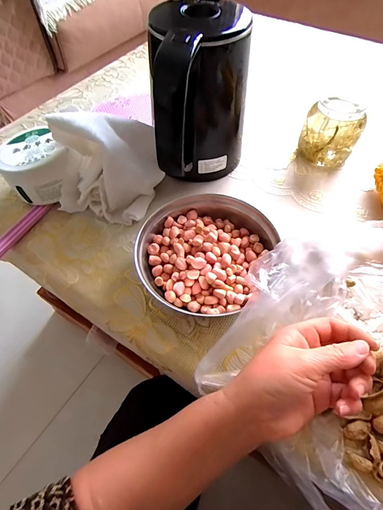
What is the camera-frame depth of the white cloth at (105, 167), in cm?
35.1
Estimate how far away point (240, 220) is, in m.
0.29
